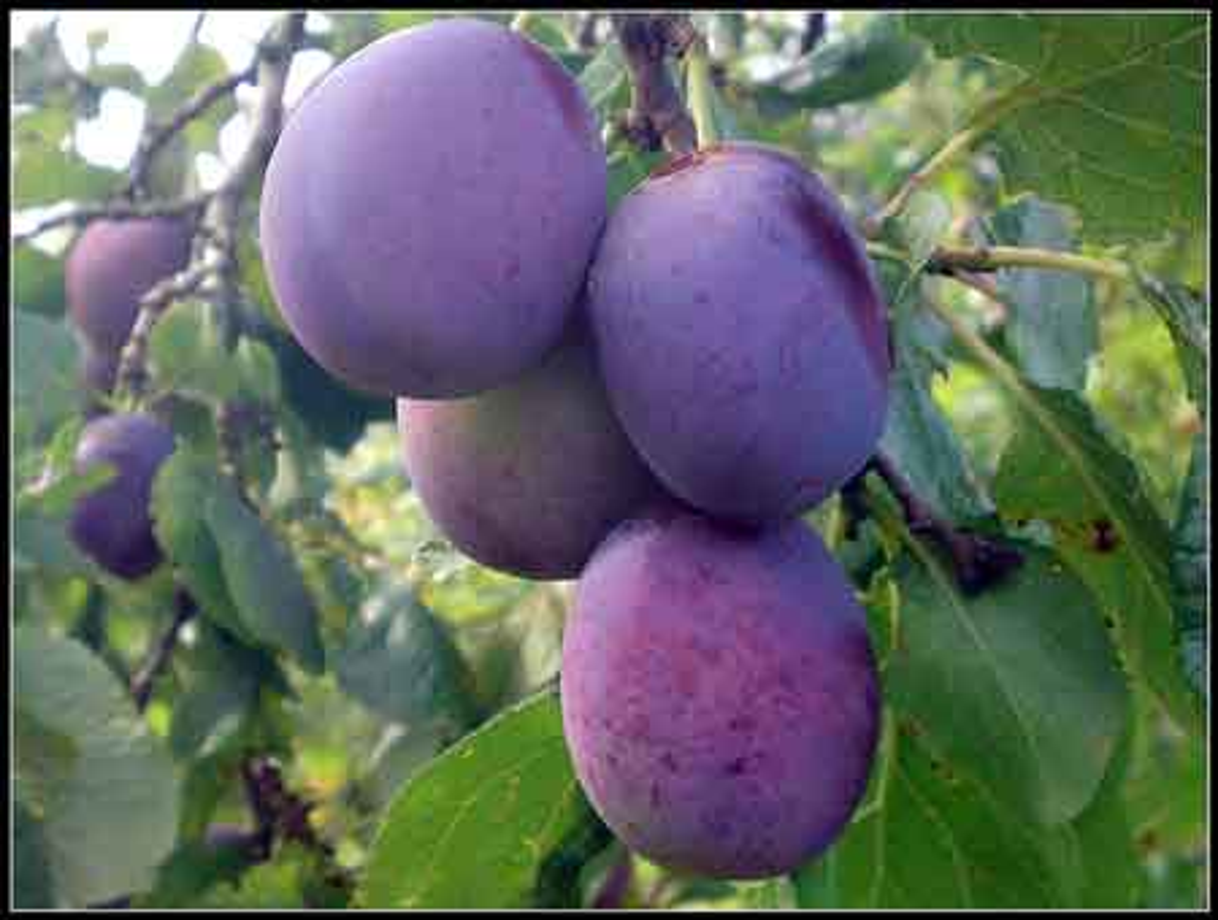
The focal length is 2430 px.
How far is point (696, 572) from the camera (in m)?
0.32
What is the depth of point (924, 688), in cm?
36.5
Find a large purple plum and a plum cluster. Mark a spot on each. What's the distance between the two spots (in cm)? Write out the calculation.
Large purple plum: pixel (742, 334), depth ≈ 30.7 cm
Plum cluster: pixel (610, 418), depth ≈ 32.9 cm
Gap across the image ≈ 2.0 cm
Depth gap = 32.9 - 30.7 = 2.2 cm
Distance = sqrt(gap across the image^2 + depth gap^2) = sqrt(2.0^2 + 2.2^2) = 3.0 cm
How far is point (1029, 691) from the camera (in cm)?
35.8
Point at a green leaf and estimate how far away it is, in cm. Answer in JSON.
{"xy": [1100, 531], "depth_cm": 39.0}
